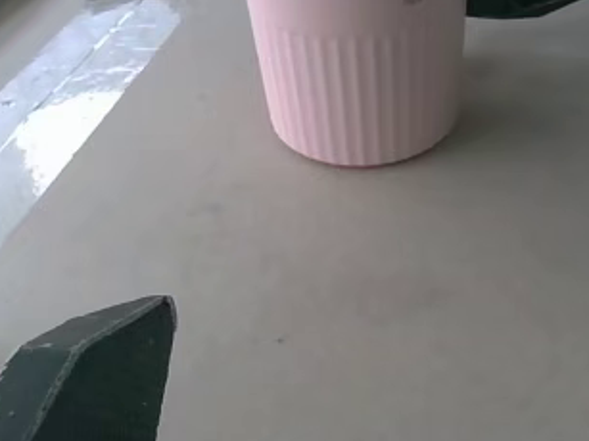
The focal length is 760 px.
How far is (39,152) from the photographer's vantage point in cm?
32.7

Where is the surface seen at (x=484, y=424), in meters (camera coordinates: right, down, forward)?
(0.052, 0.056, 0.200)

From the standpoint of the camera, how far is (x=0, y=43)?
406 mm

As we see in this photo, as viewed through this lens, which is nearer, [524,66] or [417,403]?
[417,403]

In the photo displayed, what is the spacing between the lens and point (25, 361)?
77 millimetres

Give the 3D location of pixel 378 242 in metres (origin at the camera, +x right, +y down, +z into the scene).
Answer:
(0.029, 0.008, 0.258)

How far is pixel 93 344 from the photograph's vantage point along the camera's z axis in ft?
0.259

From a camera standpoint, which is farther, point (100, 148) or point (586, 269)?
point (100, 148)

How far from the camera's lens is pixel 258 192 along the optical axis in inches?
11.28

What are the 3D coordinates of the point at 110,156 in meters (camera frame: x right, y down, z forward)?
(-0.074, -0.026, 0.318)

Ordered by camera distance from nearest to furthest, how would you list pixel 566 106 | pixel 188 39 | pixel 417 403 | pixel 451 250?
1. pixel 417 403
2. pixel 451 250
3. pixel 566 106
4. pixel 188 39

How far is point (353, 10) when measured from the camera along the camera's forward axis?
251 mm

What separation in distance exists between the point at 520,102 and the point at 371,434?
0.167m

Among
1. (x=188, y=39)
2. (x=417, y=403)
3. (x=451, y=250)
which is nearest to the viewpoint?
(x=417, y=403)

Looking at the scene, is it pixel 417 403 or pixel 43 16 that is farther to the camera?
pixel 43 16

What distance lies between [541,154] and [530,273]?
6.3cm

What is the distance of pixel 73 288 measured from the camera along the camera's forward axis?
0.261 m

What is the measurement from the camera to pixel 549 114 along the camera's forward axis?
300 mm

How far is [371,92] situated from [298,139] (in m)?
0.037

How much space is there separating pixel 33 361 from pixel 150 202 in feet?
0.713

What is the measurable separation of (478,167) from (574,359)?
92 millimetres

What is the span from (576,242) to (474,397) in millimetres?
73

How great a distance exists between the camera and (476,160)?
28.4cm
